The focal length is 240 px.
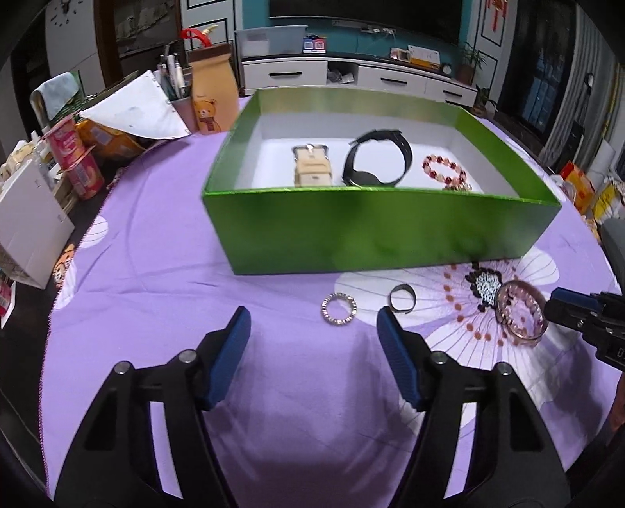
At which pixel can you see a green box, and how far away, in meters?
(375, 231), 0.134 meters

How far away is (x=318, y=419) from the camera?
10.7 centimetres

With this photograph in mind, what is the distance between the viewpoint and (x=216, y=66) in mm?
239

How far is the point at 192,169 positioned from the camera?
0.818ft

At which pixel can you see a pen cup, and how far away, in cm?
(178, 102), 27.1 cm

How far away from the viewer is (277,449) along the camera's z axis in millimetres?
95

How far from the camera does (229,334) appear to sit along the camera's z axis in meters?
0.09

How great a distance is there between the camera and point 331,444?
98 millimetres

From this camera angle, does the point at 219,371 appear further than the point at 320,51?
No

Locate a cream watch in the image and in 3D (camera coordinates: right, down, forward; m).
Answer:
(313, 170), at (0.000, -0.048, 0.144)

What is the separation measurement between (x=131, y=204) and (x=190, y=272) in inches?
5.54

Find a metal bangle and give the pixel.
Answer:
[522, 313]

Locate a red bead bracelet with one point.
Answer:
(443, 170)

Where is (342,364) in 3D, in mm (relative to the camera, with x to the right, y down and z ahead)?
(17, 68, 128)

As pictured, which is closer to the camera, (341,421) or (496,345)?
(341,421)

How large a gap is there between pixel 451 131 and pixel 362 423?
358 mm

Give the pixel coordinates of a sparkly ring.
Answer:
[339, 309]

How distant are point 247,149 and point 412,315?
0.647 feet

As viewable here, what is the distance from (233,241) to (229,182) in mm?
44

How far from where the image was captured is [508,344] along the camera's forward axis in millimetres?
127

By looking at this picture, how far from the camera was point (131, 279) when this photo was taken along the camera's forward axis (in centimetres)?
15.6

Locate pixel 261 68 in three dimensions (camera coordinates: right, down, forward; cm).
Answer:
(-35.8, -126.7, 132.5)
